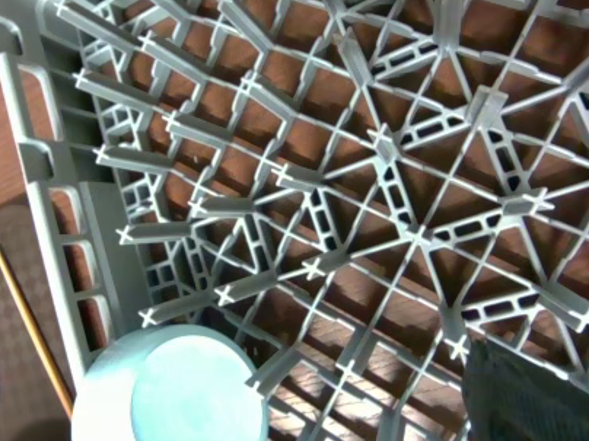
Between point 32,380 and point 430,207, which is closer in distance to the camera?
point 430,207

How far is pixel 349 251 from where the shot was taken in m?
0.324

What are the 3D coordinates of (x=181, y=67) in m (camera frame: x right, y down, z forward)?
(-0.077, -0.104, 0.311)

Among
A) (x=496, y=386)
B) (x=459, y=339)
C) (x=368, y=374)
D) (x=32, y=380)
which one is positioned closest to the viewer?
(x=496, y=386)

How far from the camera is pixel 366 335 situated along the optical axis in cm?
30.5

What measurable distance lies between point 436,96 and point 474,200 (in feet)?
0.225

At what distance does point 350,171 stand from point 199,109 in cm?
12.6

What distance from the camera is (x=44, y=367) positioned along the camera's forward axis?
0.397 metres

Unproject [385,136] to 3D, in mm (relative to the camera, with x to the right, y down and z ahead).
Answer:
(56, -53, 304)

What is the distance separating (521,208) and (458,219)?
0.035 m

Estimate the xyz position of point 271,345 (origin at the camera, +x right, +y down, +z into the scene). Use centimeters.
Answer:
(-1.7, 8.8, 33.5)

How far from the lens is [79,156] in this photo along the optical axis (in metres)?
0.335

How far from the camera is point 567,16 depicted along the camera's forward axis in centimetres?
28.6

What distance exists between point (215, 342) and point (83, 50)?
26.5cm

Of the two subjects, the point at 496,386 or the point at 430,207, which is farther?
the point at 430,207

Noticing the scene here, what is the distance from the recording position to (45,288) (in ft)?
1.293

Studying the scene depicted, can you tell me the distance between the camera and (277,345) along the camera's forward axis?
0.330 m

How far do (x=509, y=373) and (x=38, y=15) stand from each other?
0.386m

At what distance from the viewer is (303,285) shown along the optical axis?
0.333 m

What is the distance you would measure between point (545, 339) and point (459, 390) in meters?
0.232

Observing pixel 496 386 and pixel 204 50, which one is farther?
pixel 204 50

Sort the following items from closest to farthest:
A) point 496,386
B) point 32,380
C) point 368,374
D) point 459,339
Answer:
point 496,386
point 459,339
point 368,374
point 32,380

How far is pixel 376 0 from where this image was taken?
1.016ft
